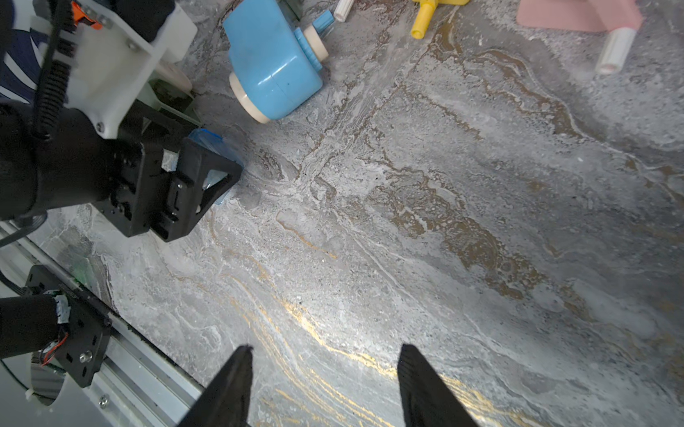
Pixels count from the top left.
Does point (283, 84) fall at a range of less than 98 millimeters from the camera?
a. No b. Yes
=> a. No
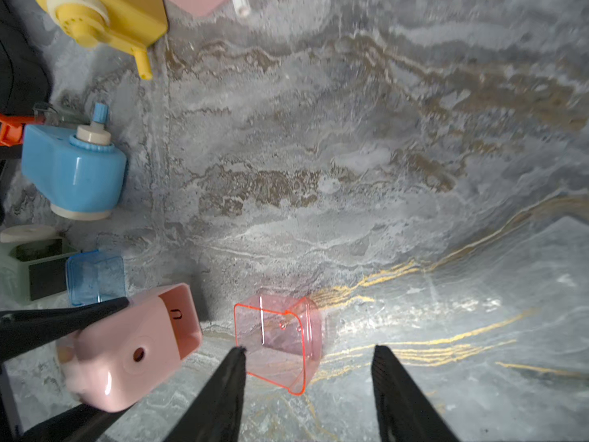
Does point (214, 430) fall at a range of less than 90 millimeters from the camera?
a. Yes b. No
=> a. Yes
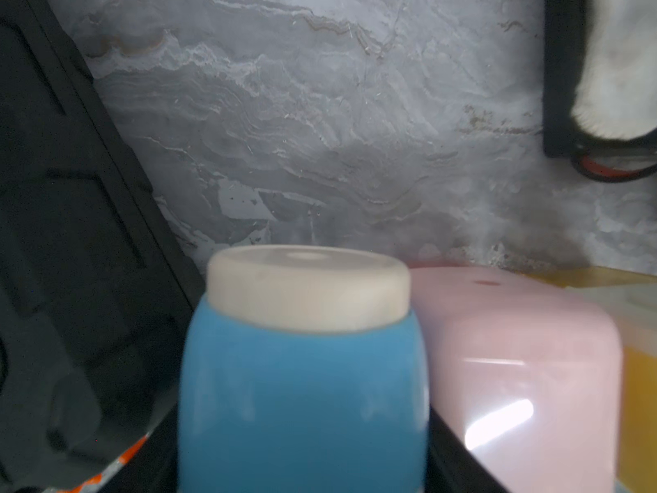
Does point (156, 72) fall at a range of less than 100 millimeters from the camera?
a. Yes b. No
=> b. No
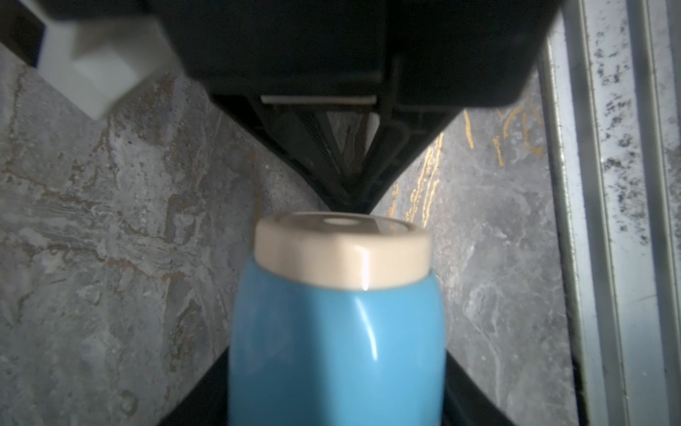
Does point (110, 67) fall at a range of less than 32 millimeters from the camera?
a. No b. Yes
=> a. No
